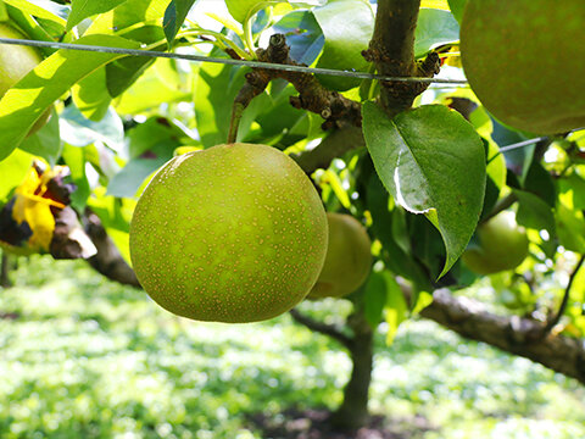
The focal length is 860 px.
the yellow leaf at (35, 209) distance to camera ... 64.3 cm
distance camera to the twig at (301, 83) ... 48.6 cm
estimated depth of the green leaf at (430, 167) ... 44.2 cm
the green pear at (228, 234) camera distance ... 44.0 cm
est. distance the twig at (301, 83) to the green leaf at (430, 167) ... 9.3 cm
